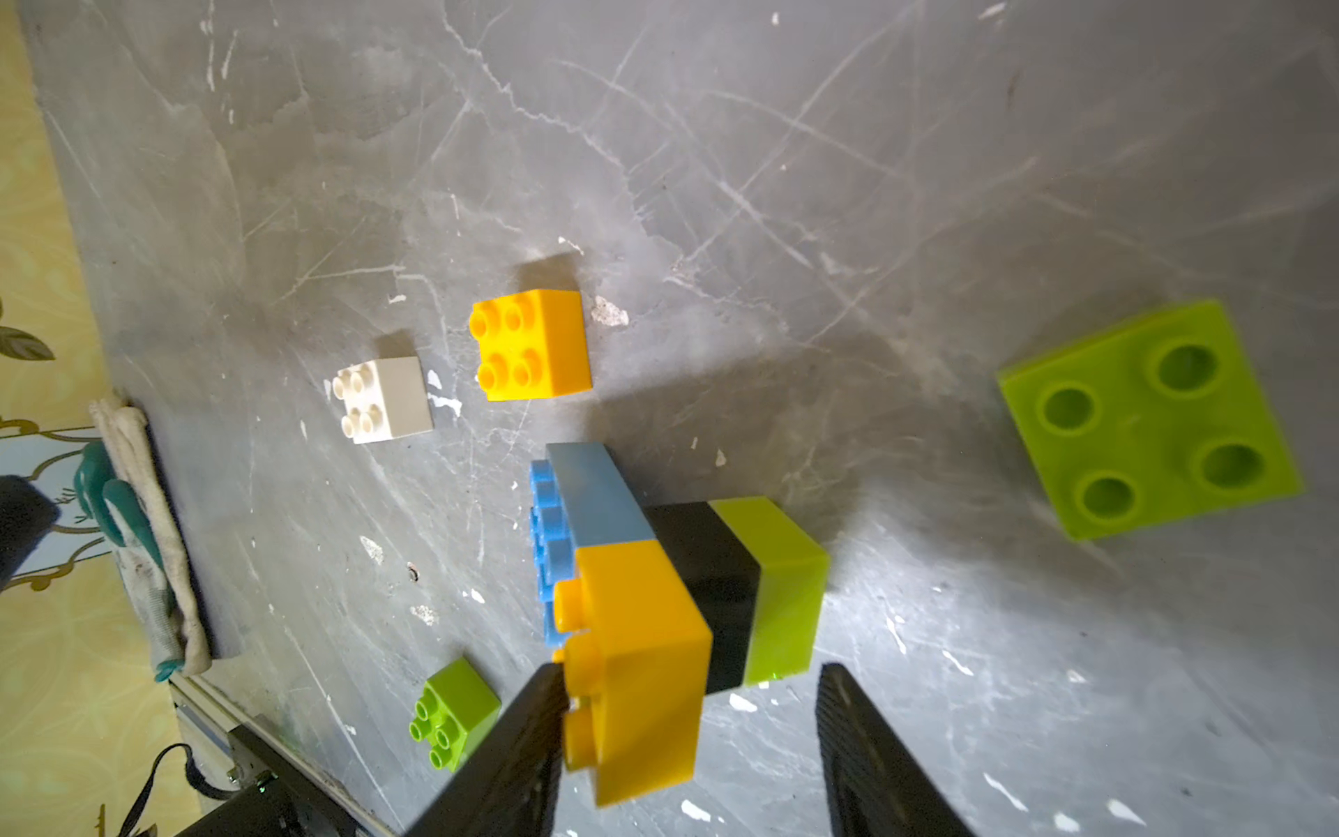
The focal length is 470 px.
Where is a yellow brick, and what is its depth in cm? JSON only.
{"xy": [527, 329], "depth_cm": 14.7}
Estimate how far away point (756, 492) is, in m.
0.142
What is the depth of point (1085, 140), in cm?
9.4
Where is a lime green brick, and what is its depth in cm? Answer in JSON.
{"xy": [1155, 443], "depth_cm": 8.2}
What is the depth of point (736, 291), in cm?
13.4
